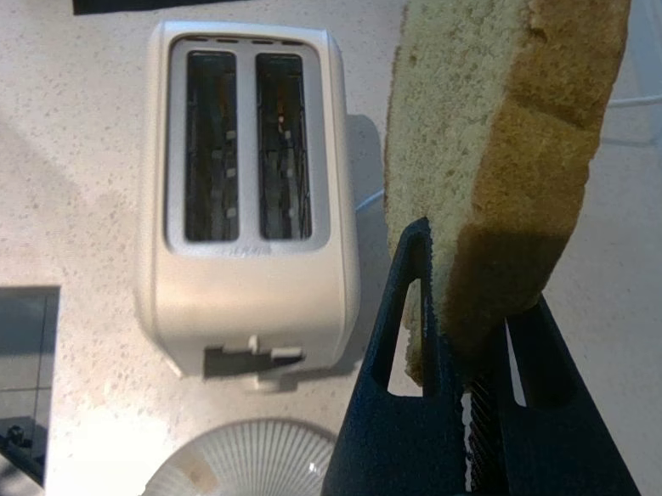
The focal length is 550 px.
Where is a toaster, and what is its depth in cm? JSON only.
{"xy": [247, 264], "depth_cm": 29.1}
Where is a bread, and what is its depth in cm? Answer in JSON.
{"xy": [523, 141], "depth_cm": 7.5}
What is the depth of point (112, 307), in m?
0.430
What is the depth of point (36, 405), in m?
1.067
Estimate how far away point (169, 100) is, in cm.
32.0
